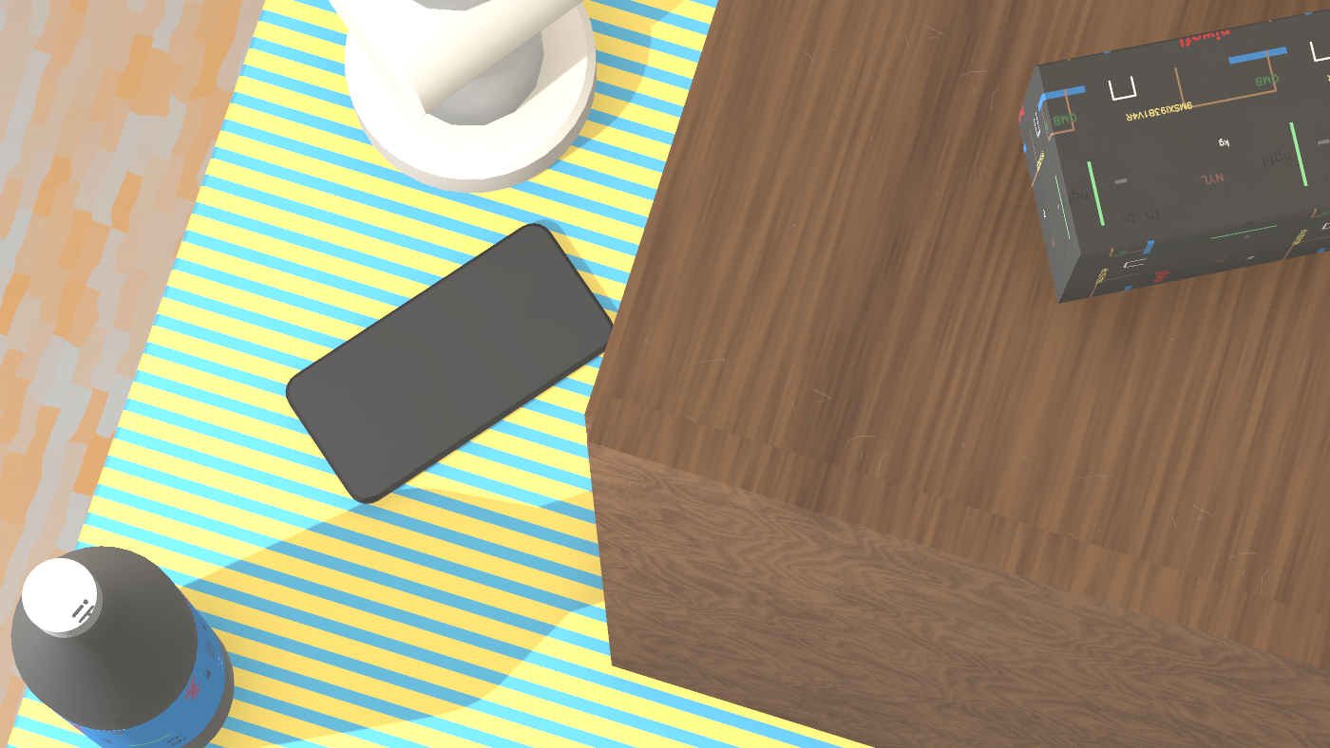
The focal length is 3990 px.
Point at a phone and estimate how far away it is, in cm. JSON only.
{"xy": [449, 363], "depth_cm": 191.6}
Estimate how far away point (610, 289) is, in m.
1.932
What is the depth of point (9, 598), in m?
2.529
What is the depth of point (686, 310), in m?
1.326
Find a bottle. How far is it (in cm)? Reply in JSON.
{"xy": [121, 651], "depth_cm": 166.8}
